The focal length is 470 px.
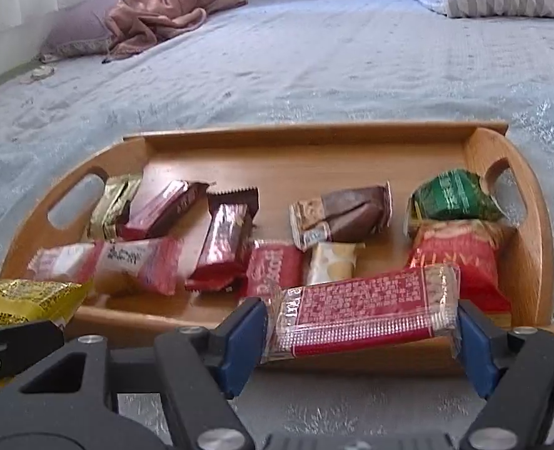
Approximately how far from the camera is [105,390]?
0.075 meters

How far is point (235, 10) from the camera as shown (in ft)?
4.775

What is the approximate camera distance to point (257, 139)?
0.430m

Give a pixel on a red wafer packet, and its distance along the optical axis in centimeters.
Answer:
[365, 312], 13.6 centimeters

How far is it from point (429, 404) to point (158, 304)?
0.165m

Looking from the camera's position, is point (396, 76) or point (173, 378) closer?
point (173, 378)

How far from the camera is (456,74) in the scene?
22.50 inches

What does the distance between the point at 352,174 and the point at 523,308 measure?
0.191 meters

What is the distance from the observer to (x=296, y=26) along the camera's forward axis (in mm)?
1014

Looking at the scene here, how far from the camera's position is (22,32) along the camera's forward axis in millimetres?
1180

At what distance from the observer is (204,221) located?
0.342 m

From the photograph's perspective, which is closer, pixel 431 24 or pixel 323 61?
pixel 323 61

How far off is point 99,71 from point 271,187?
0.767 meters

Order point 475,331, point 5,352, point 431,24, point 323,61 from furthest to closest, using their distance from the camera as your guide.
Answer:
point 431,24 → point 323,61 → point 5,352 → point 475,331

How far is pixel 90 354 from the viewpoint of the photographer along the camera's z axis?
8.6cm

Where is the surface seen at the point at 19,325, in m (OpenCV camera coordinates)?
(-0.102, 0.040, 0.161)

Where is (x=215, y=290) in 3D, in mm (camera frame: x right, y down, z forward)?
(-37, 39, 276)

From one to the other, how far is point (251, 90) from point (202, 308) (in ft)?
1.335
